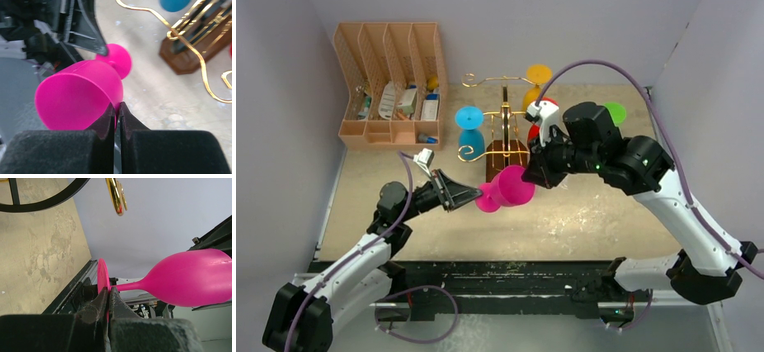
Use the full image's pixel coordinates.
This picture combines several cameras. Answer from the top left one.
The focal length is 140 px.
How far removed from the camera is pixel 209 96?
0.42m

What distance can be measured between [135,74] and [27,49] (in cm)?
34.1

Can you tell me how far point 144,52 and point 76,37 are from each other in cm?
26.5

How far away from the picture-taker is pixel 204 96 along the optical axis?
0.42 metres

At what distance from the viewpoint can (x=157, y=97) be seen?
46.3cm

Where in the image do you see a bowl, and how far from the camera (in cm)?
(118, 107), 13.1 cm

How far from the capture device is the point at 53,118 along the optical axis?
0.516 feet

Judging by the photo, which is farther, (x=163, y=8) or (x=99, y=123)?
(x=163, y=8)

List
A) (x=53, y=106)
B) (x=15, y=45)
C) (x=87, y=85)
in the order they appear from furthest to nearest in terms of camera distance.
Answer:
(x=15, y=45) → (x=87, y=85) → (x=53, y=106)

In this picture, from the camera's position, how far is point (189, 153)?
0.03 m

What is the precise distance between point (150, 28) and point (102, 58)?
0.28 m

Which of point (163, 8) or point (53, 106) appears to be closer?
point (53, 106)

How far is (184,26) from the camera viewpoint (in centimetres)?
21.4

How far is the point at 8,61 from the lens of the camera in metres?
0.64

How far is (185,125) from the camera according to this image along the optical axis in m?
0.44

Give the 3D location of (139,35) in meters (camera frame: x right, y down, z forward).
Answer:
(0.072, -0.180, 0.479)

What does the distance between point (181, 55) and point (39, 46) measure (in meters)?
0.44

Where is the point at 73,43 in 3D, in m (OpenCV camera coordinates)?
(-0.087, -0.088, 0.275)
